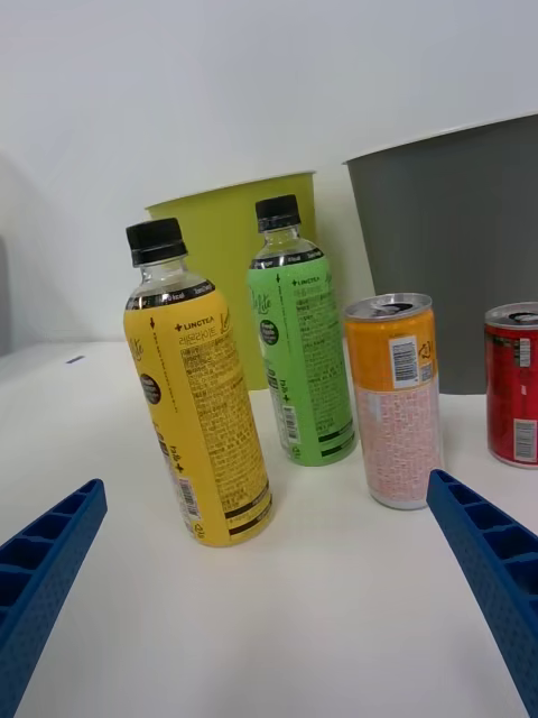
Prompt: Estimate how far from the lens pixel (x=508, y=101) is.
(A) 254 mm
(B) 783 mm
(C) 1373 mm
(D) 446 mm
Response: D

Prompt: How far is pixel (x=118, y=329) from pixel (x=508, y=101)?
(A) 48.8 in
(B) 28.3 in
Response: B

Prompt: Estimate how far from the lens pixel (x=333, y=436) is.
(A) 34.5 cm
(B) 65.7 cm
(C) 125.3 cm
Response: A

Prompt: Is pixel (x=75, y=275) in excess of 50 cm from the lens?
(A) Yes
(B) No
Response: A

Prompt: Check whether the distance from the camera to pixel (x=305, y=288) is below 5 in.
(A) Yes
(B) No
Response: B

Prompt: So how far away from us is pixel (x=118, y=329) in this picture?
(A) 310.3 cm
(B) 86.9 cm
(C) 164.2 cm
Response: B

